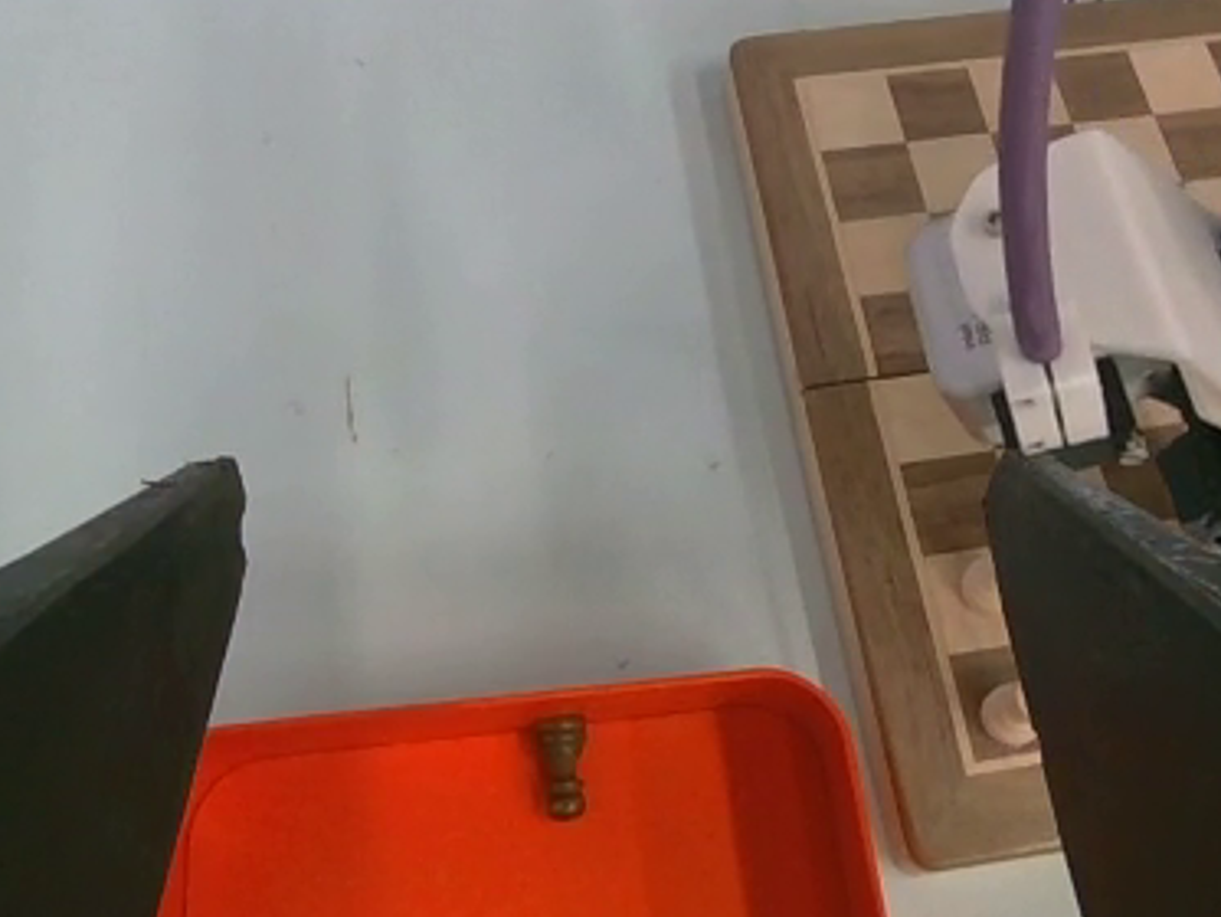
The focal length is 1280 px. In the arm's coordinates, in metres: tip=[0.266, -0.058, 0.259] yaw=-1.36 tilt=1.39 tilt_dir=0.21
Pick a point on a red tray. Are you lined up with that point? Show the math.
Red tray: at (384, 915)
Where the gripper would land if lowered straight down: (630, 810)
Gap right in the picture ~ -0.068 m
Gap up in the picture ~ -0.028 m
Picture right, in the arm's axes = (cos(yaw), sin(yaw)) = (cos(-1.36), sin(-1.36)) = (0.209, -0.978)
Picture up, in the arm's axes = (-sin(yaw), cos(yaw)) = (0.978, 0.209)
Move = gap right * picture right + gap up * picture up = -0.068 * (0.209, -0.978) + (-0.028) * (0.978, 0.209) = (-0.042, 0.061) m
Target = tip + move = (0.266, -0.058) + (-0.042, 0.061) = (0.224, 0.003) m
Length of the move = sqrt((-0.042)**2 + 0.061**2) = 0.074 m
Lined up (within 0.02 m)? 0.074 >= 0.02, so no
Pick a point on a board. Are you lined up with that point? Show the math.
Board: at (865, 122)
Where the gripper would land if lowered straight down: (630, 810)
Gap right in the picture ~ 0.084 m
Gap up in the picture ~ 0.226 m
Picture right, in the arm's axes = (cos(yaw), sin(yaw)) = (cos(-1.36), sin(-1.36)) = (0.209, -0.978)
Picture up, in the arm's axes = (-sin(yaw), cos(yaw)) = (0.978, 0.209)
Move = gap right * picture right + gap up * picture up = 0.084 * (0.209, -0.978) + 0.226 * (0.978, 0.209) = (0.239, -0.035) m
Target = tip + move = (0.266, -0.058) + (0.239, -0.035) = (0.505, -0.093) m
Length of the move = sqrt(0.239**2 + (-0.035)**2) = 0.242 m
Lined up (within 0.02 m)? 0.242 >= 0.02, so no
